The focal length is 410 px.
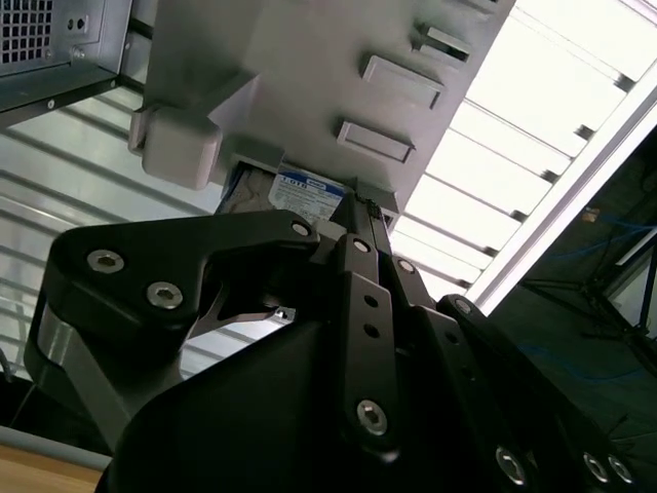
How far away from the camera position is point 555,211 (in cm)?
34.1

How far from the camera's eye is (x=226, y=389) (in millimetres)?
66

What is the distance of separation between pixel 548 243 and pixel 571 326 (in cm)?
127.2

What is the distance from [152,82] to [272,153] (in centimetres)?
10.0

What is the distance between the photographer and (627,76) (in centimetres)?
28.7

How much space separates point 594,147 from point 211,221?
1.069 feet

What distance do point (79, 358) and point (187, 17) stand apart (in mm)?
266

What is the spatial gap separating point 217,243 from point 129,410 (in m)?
0.04

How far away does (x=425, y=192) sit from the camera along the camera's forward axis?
336 millimetres

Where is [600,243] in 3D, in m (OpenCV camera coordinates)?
(0.838, -0.001, 1.237)

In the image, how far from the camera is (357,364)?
74 millimetres

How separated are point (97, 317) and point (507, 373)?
0.09 metres

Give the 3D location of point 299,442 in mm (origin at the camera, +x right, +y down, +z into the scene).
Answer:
(-4, 31, 63)

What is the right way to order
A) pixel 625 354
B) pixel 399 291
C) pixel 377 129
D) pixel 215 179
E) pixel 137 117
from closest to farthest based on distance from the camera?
1. pixel 399 291
2. pixel 137 117
3. pixel 377 129
4. pixel 215 179
5. pixel 625 354

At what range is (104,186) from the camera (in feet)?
1.12

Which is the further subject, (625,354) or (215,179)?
(625,354)

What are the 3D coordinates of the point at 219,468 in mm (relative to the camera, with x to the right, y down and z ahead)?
(-15, 30, 54)

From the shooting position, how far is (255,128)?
12.03 inches

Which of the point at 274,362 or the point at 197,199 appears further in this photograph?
the point at 197,199

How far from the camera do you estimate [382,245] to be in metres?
0.14

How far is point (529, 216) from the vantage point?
34.5 centimetres

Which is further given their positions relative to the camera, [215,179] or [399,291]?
[215,179]

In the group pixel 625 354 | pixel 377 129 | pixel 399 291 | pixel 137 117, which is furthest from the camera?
pixel 625 354
